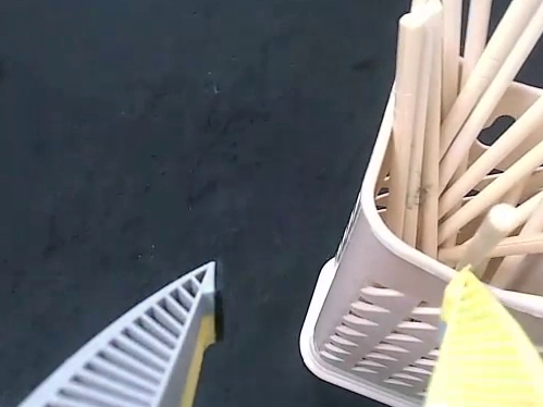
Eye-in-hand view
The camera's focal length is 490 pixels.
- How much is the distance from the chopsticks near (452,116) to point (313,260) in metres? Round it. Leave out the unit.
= 0.17
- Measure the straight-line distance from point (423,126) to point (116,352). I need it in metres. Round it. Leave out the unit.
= 0.12
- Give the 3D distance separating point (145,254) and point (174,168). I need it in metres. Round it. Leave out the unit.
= 0.07
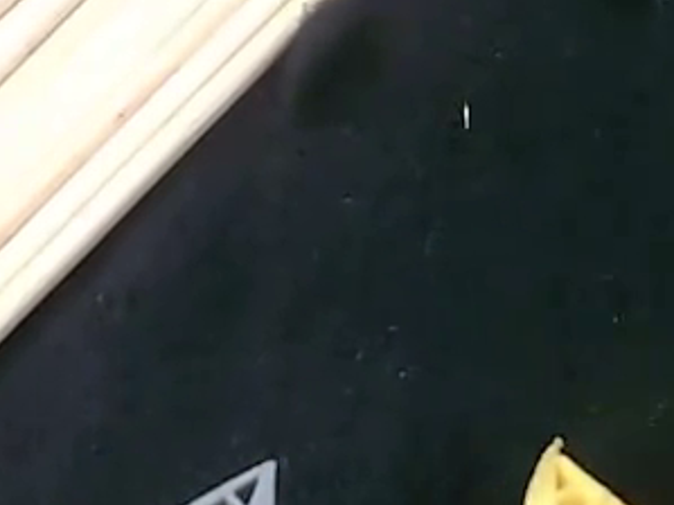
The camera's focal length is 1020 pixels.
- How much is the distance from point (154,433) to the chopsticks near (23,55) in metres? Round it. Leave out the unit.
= 0.07
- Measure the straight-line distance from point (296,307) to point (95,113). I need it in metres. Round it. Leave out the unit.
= 0.05
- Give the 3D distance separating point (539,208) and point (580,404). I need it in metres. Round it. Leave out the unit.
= 0.03
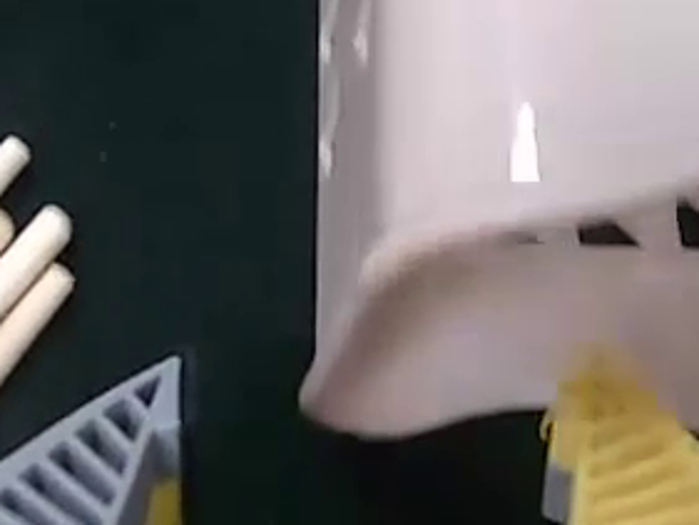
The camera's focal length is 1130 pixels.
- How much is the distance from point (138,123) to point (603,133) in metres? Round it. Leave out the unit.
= 0.09
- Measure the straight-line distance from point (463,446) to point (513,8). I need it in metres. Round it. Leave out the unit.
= 0.08
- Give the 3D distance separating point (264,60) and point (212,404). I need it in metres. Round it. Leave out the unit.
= 0.06
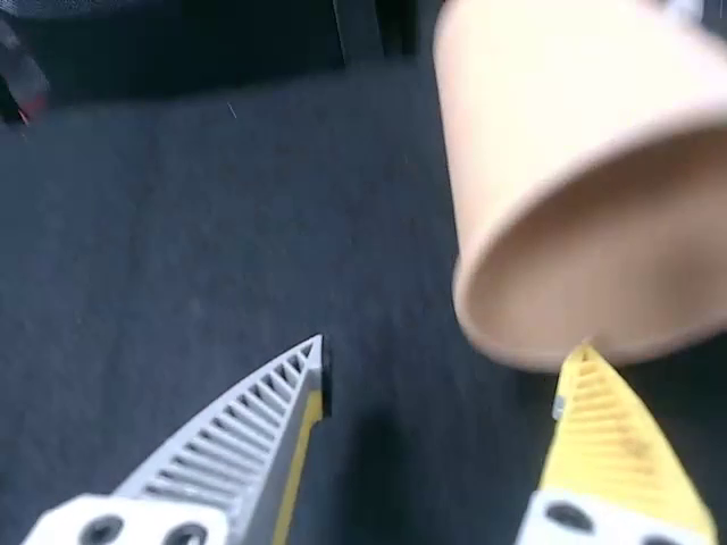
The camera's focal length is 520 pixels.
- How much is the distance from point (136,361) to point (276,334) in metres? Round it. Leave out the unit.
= 0.04
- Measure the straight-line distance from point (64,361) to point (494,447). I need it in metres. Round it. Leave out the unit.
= 0.13
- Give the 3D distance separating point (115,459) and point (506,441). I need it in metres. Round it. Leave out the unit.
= 0.11
